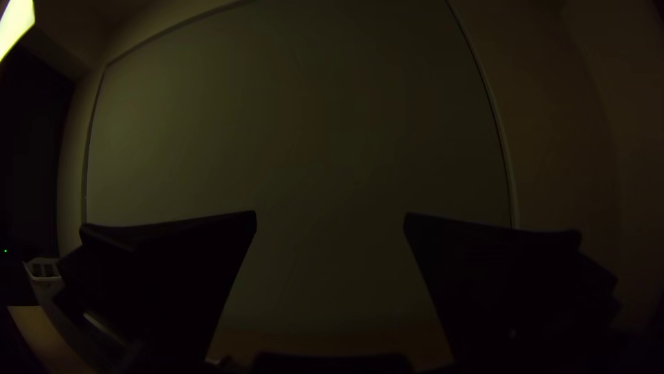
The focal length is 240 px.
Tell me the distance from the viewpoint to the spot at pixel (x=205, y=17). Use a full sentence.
Relative to the camera, the spot at pixel (x=205, y=17) sits at a depth of 845 mm.
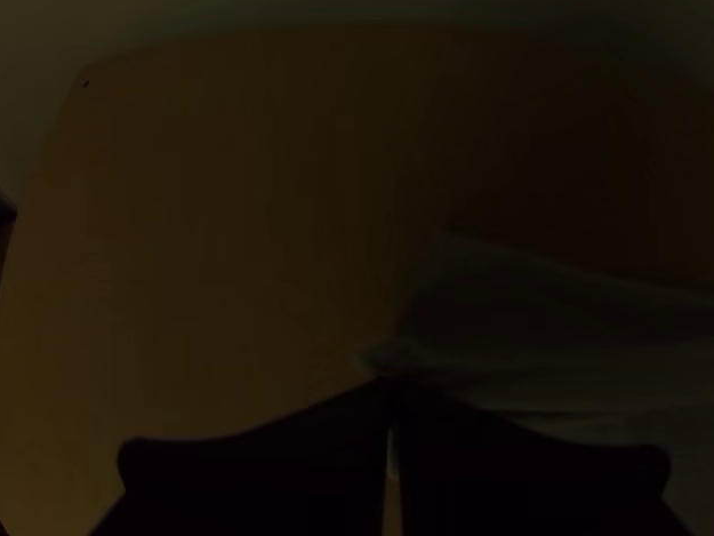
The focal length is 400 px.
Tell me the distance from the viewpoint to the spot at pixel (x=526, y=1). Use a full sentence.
Relative to the camera, the spot at pixel (x=526, y=1) sits at a depth of 230 mm.
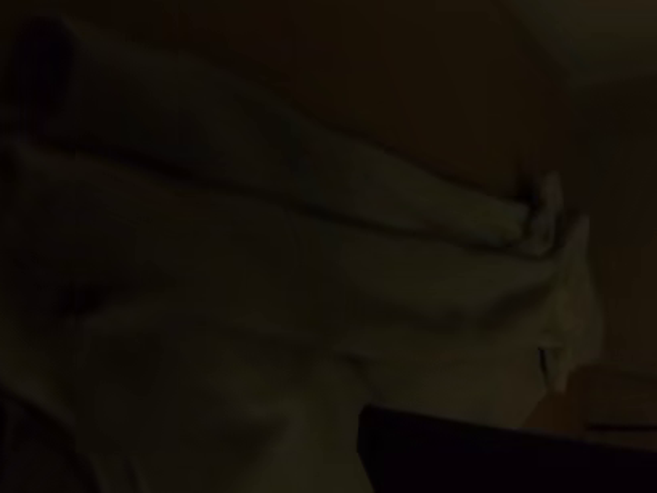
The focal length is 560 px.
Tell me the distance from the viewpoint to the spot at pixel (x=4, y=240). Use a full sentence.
Relative to the camera, the spot at pixel (x=4, y=240) sits at a depth of 91 mm.
